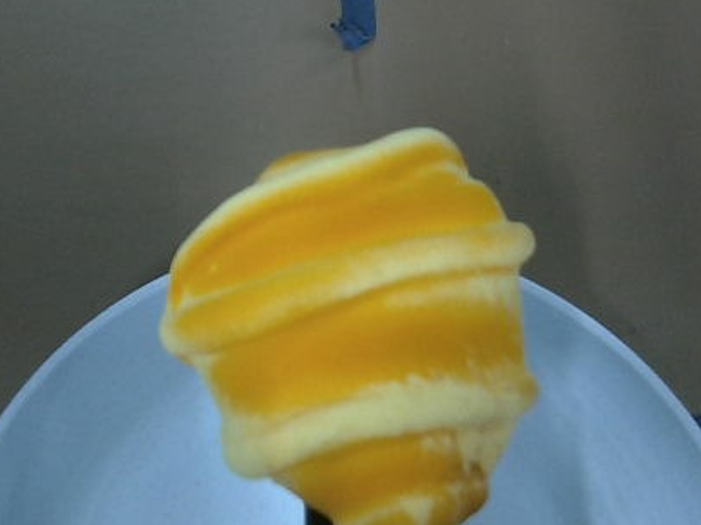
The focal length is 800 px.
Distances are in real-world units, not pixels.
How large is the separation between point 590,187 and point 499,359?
0.371 feet

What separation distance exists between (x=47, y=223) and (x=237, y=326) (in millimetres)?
127

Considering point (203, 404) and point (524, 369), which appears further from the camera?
point (203, 404)

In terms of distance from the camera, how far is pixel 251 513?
8.45 inches

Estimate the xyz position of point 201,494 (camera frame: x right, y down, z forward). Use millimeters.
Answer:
(-40, 62, 215)

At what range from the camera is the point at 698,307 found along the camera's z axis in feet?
0.732

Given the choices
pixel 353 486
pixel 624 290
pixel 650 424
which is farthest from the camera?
pixel 624 290

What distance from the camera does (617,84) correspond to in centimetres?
22.9

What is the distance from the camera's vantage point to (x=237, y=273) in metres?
0.126

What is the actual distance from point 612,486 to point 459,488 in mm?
102

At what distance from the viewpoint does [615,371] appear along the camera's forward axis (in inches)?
7.75

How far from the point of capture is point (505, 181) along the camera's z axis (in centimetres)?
22.7

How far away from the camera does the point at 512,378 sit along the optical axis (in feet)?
0.424

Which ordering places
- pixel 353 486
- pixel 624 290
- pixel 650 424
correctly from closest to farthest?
pixel 353 486, pixel 650 424, pixel 624 290

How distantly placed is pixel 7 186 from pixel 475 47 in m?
0.142

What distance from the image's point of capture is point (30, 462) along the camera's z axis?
0.202 metres

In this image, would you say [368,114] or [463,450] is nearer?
[463,450]

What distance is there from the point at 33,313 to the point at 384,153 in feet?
0.444

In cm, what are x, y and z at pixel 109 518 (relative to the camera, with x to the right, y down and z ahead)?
(-6.4, 6.8, 21.3)

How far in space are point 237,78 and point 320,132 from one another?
0.029 meters

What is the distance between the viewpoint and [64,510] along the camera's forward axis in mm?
209

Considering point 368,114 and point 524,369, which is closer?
point 524,369

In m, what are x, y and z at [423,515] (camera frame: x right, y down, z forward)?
(0.011, 0.038, 0.121)
